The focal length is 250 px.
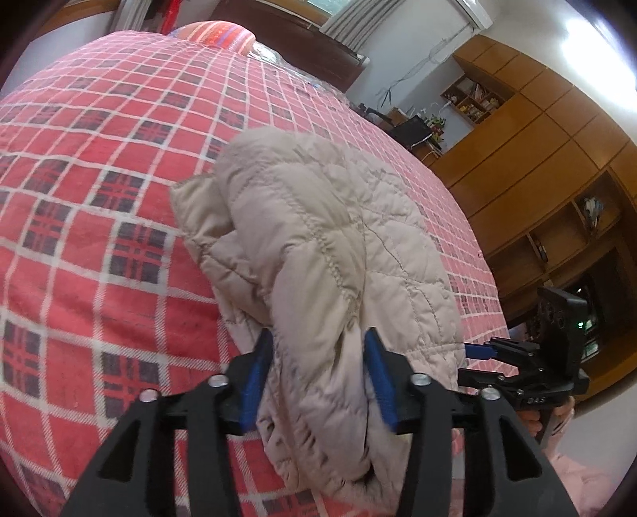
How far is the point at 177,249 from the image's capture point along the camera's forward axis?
5.79 inches

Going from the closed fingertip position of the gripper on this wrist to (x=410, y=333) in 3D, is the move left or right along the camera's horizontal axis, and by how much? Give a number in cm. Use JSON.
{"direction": "right", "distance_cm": 6.4}

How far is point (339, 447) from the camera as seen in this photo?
103 mm

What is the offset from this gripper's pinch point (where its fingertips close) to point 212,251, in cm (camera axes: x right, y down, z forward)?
(-6.1, -4.5, 0.2)

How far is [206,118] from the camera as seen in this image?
0.227m

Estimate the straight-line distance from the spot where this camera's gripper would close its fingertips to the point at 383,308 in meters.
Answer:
0.052

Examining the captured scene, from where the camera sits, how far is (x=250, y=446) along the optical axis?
0.115m

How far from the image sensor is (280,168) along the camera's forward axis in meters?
0.129

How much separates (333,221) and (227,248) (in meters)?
0.063

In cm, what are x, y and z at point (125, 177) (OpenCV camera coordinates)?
(-15.2, -7.2, 13.8)

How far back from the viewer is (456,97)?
2148 mm

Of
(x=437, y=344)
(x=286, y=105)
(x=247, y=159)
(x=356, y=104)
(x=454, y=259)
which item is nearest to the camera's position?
(x=247, y=159)

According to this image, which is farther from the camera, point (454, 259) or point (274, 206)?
point (454, 259)

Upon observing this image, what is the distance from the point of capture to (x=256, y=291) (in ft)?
0.449

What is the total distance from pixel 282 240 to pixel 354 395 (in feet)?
0.279

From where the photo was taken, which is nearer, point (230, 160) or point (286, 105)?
point (230, 160)

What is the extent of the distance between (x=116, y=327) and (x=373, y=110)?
113.41 inches

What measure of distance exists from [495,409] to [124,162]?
0.893 ft

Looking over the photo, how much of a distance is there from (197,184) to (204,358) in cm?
10.8

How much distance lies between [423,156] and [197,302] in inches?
103.34

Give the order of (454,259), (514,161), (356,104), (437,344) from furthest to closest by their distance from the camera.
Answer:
(356,104) → (514,161) → (454,259) → (437,344)

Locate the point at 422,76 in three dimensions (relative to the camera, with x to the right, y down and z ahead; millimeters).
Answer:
(1303, -2418, 2123)

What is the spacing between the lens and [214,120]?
23.3cm

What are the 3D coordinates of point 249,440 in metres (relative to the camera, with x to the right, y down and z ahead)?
(-0.042, 0.103, 0.118)

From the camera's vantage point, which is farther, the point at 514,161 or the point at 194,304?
the point at 514,161

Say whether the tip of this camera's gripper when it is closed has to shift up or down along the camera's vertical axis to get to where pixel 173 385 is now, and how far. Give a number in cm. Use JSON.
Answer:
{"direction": "down", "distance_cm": 3.0}

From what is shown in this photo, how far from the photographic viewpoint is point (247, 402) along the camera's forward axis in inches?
2.76
